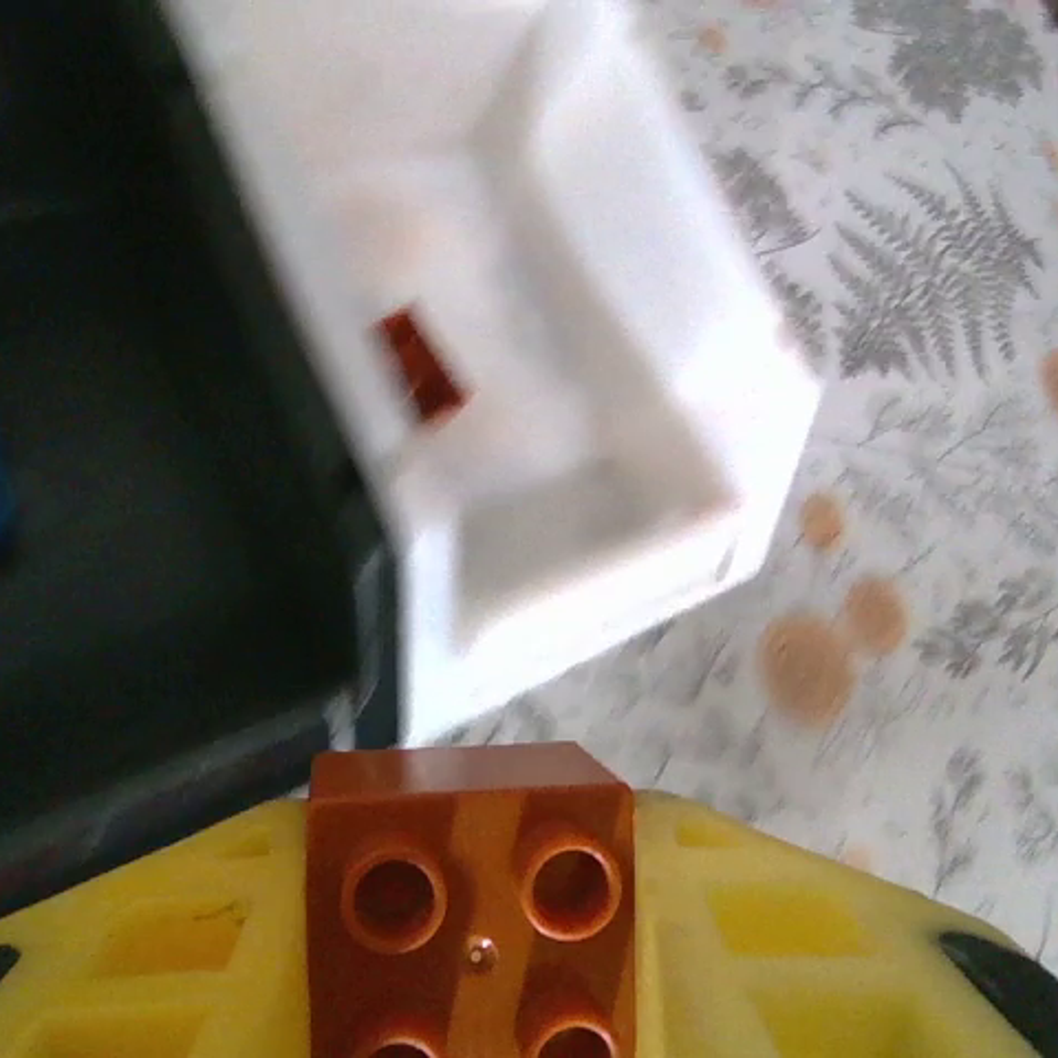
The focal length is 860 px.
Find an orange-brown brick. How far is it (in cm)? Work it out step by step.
Position in the image: (468, 871)
Endpoints: (307, 900), (633, 900)
Apparent size = 633 − 307 = 326 px
Actual size ≈ 2.7 cm
Distance from the camera = focal length × actual size / apparent size = 860 × 2.7 / 326 = 7.1 cm
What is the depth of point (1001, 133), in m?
0.415
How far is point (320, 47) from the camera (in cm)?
21.4
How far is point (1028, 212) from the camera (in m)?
0.406
